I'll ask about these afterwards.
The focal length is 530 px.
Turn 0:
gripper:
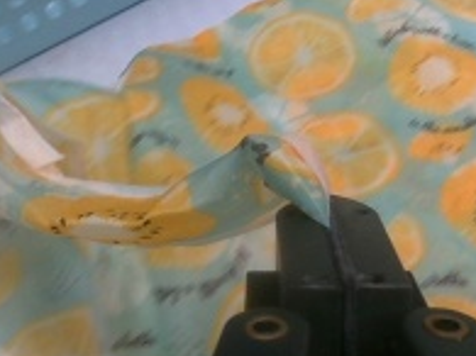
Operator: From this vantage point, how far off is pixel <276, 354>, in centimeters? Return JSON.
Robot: {"estimate_cm": 6.5}
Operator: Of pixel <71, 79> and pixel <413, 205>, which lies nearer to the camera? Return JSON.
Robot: {"estimate": "pixel <413, 205>"}
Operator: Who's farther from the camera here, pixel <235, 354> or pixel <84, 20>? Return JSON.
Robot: {"estimate": "pixel <84, 20>"}
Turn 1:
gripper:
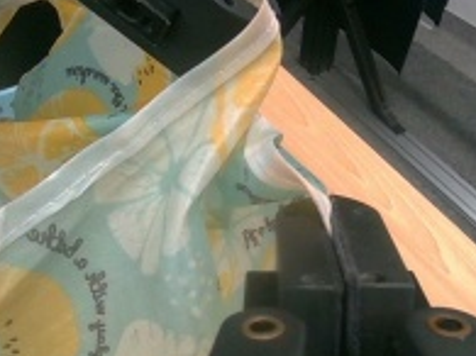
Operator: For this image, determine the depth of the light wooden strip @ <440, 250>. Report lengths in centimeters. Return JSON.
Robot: {"estimate_cm": 48.7}
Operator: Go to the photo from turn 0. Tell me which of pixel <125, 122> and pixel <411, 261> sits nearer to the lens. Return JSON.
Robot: {"estimate": "pixel <411, 261>"}
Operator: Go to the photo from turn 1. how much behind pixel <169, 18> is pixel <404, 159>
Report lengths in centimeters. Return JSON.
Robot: {"estimate_cm": 132.8}
